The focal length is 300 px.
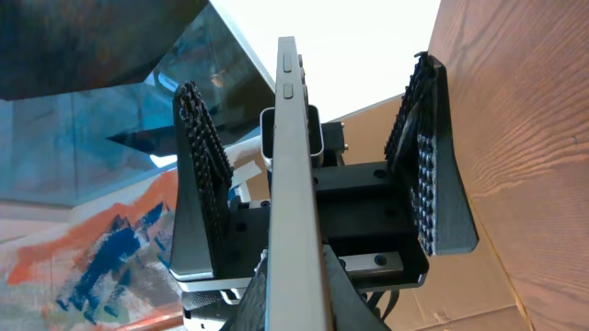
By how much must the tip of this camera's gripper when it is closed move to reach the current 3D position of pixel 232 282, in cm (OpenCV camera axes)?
(-2.7, 1.9, 3.9)

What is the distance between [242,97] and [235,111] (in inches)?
2.62

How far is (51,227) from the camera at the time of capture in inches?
40.52

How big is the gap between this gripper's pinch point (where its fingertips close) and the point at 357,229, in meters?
0.07

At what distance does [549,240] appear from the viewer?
1.578 ft

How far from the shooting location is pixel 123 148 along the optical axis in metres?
0.82

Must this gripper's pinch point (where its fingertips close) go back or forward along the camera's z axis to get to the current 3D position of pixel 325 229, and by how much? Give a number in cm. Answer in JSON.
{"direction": "forward", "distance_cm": 6.5}

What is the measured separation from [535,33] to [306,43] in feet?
1.17

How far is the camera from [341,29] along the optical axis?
56.8 cm

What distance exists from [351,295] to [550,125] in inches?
18.11

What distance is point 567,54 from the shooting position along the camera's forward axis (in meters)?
0.32

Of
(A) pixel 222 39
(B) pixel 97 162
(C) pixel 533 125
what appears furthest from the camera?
(B) pixel 97 162

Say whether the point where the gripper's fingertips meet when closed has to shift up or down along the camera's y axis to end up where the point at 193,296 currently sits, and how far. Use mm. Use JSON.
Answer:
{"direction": "down", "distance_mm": 57}

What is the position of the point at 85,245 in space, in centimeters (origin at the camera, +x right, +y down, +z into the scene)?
(-68.3, 26.7, 97.8)

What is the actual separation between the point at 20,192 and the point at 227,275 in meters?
1.10

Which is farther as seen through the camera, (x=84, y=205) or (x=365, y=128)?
(x=84, y=205)

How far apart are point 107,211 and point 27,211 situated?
331 mm

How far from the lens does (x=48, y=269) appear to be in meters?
0.98

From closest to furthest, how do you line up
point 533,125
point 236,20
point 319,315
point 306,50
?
point 319,315
point 533,125
point 236,20
point 306,50

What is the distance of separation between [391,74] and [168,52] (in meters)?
0.53

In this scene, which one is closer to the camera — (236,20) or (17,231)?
(236,20)

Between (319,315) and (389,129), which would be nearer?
(319,315)

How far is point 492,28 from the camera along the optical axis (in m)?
0.43

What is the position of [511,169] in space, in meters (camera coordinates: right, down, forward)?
(0.384, 0.009, 0.517)

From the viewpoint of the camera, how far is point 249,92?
28.76 inches

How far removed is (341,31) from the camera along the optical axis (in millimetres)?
573

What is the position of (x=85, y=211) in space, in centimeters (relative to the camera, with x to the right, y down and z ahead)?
(-71.0, 16.1, 101.7)
